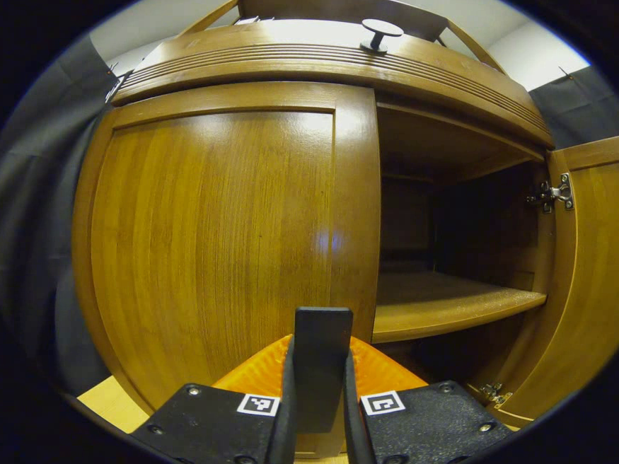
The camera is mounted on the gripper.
How far is the point at [489, 317] from where the picture was taken? Use a full sentence.
Answer: The image puts the point at [489, 317] at a depth of 0.158 m.
Work out how far the point at [481, 221] is from the camera's viewpoint. Use a full sentence.
Answer: Measured from the camera, the point at [481, 221] is 0.320 m away.
what depth is the point at [342, 289] at
Use a full sentence.
Answer: From where the picture was taken, the point at [342, 289] is about 0.140 m away.
I'd like the distance from the camera to the point at [216, 80]. Use a full sentence.
Answer: Looking through the camera, the point at [216, 80] is about 0.141 m away.
I want to know how far the point at [223, 204] is from the camera. Use a full sentence.
Answer: In this image, the depth of the point at [223, 204] is roughly 0.143 m.
If I'm looking through this camera, how far away is the point at [251, 277]? Use a full sentence.
Answer: The distance between the camera and the point at [251, 277] comes out to 0.143 m.
